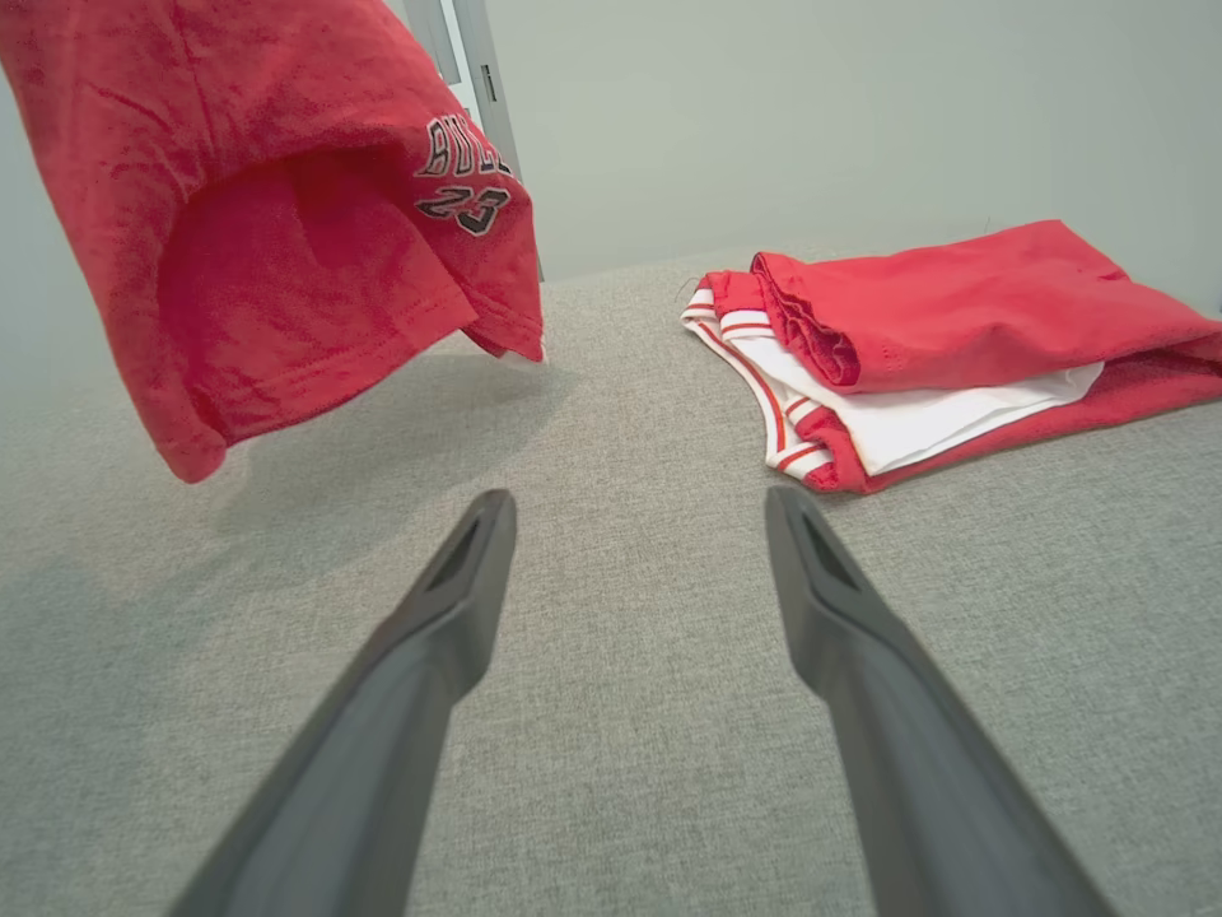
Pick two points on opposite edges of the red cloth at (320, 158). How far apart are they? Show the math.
True size ≈ 14.4 cm
Endpoints: (72, 246), (460, 109)
Size in pixels = √((460 - 72)² + (246 - 109)²) = 411 px
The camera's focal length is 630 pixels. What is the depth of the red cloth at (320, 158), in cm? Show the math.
Distance = focal length · true size / size in pixels = 630 · 14.4 / 411 = 22.1 cm
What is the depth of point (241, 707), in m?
0.214
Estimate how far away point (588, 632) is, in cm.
21.9
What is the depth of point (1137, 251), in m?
0.830
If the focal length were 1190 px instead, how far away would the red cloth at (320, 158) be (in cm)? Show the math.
Distance = focal length · true size / size in pixels = 1190 · 14.4 / 411 = 41.7 cm
